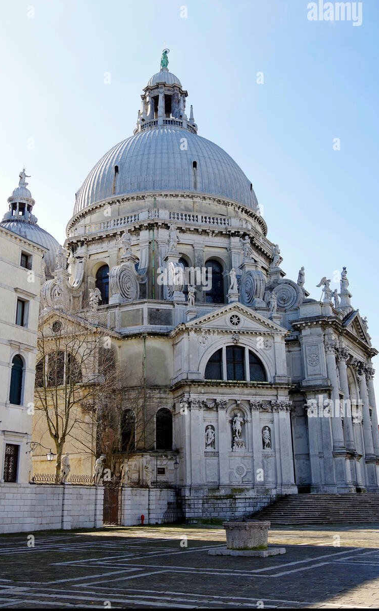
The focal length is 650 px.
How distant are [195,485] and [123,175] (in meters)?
28.5

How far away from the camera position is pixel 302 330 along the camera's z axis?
1968 inches

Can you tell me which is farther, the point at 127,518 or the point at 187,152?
the point at 187,152

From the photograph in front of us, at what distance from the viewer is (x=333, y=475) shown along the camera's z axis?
4636 cm

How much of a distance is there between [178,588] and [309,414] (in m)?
37.9

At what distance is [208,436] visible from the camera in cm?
4198

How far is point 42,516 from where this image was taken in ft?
96.0

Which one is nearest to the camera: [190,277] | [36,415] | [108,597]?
[108,597]

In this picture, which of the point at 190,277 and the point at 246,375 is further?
the point at 190,277

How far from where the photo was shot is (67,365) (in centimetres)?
4341

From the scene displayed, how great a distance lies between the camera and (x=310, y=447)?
155 feet

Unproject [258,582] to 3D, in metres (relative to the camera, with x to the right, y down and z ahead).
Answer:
(1.24, 5.00, 11.70)

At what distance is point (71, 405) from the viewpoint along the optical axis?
1418 inches

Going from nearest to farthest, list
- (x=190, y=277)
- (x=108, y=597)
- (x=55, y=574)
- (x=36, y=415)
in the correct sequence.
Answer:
(x=108, y=597), (x=55, y=574), (x=36, y=415), (x=190, y=277)

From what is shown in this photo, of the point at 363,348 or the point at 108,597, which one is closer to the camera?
the point at 108,597

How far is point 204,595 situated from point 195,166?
1946 inches

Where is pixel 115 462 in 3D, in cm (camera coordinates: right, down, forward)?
(-467, 995, 4104)

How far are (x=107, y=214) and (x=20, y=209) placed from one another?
853 inches

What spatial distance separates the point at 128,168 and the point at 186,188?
18.7 feet

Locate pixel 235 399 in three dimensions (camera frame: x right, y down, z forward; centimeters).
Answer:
(305, 624, 4292)

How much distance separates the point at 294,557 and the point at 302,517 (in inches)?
869

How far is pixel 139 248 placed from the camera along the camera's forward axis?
52.3 metres

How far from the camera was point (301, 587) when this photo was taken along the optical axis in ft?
36.2
